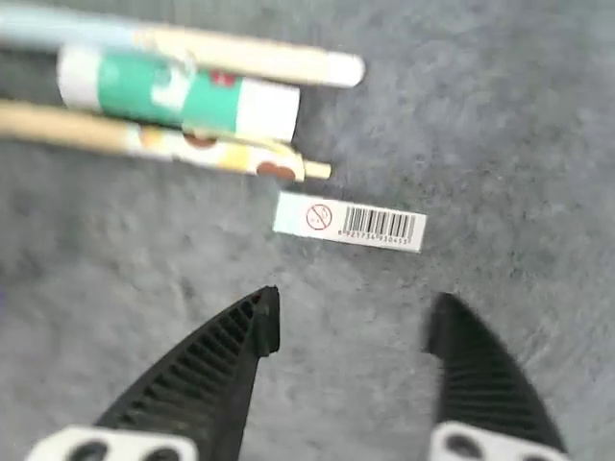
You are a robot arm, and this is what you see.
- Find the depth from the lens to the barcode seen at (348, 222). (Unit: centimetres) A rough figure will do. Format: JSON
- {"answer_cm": 17}
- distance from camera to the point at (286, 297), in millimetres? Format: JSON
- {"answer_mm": 189}
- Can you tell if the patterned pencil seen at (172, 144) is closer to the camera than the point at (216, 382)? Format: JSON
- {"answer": false}
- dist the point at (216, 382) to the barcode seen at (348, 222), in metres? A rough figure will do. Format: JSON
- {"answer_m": 0.09}
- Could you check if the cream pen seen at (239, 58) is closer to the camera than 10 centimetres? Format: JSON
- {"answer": false}
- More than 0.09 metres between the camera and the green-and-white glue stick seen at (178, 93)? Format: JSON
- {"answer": true}
